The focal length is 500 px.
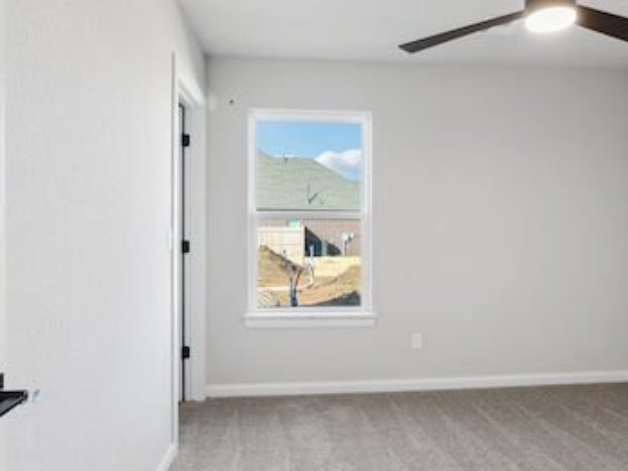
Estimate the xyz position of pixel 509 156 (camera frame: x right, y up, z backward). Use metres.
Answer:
(1.59, 0.64, -3.92)

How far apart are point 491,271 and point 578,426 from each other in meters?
1.27

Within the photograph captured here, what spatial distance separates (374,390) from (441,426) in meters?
0.77

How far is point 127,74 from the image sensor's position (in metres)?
2.04

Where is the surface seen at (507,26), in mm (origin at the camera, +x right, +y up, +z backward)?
(963, 1034, -2383)

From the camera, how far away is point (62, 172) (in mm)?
1485

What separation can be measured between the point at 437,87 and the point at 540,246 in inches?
60.2

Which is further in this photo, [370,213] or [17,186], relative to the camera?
[370,213]

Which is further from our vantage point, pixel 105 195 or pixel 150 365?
pixel 150 365

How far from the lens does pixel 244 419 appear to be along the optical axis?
335 cm

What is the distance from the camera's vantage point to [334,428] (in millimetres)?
3176

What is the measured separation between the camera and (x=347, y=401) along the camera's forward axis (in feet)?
12.0

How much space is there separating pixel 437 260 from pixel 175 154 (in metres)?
2.16

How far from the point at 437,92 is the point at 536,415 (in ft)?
8.15

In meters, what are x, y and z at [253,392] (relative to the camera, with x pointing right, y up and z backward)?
(-0.44, -1.19, -3.81)

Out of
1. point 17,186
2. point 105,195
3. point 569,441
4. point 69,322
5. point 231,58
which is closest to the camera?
point 17,186

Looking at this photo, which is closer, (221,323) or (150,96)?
(150,96)

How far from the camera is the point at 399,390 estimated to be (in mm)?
3861

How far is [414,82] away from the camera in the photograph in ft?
12.7

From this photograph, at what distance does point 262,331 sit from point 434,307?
1.35m

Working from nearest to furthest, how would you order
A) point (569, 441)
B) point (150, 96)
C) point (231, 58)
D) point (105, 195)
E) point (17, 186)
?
1. point (17, 186)
2. point (105, 195)
3. point (150, 96)
4. point (569, 441)
5. point (231, 58)

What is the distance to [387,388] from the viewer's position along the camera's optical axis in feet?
12.7

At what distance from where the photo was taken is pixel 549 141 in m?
3.93
